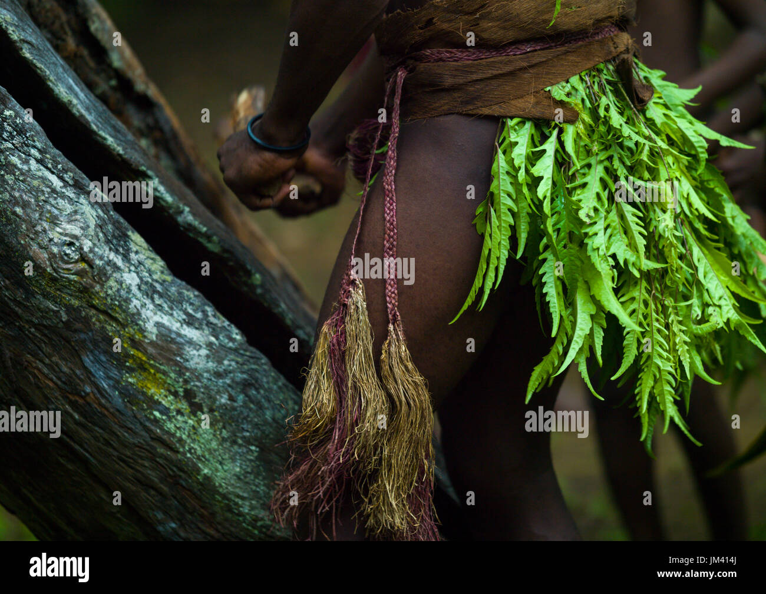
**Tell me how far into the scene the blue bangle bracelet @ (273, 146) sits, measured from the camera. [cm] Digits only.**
123.9

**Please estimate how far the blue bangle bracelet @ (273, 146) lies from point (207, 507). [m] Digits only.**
0.435

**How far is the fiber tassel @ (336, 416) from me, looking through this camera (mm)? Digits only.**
1135

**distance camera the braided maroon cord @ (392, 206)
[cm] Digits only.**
113.0

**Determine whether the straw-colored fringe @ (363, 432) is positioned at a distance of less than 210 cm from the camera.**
yep

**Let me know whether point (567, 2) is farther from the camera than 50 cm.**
yep

